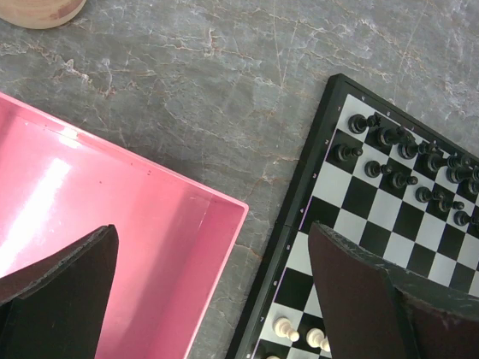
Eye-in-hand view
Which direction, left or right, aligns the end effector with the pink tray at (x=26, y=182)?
left
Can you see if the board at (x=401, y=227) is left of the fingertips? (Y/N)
N
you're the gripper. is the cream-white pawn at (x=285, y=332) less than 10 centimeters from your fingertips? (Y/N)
N
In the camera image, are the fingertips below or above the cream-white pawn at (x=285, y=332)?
above
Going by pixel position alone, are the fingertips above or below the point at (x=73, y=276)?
above
